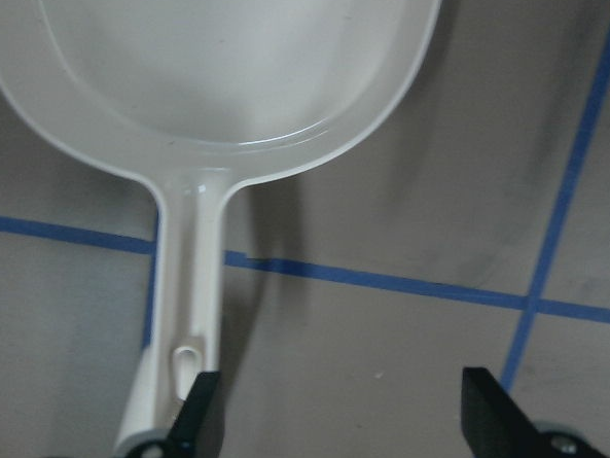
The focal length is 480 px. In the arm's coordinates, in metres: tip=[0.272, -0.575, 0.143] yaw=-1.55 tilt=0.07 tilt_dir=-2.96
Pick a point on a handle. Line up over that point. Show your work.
Handle: pixel (182, 349)
Spot straight below the gripper: (324, 267)
Offset right in the picture ≈ -0.071 m
Offset up in the picture ≈ -0.018 m
Picture right, in the arm's axes = (cos(yaw), sin(yaw)) = (cos(-1.55), sin(-1.55)) = (0.021, -1.000)
Picture up, in the arm's axes = (-sin(yaw), cos(yaw)) = (1.000, 0.021)
Move = offset right × picture right + offset up × picture up = -0.071 × (0.021, -1.000) + (-0.018) × (1.000, 0.021) = (-0.019, 0.071) m
New position = tip + move = (0.272, -0.575) + (-0.019, 0.071) = (0.253, -0.504) m
Length of the move = √((-0.019)² + 0.071²) = 0.073 m
Lined up to begin with (within 0.02 m)? 0.073 ≥ 0.02, so no
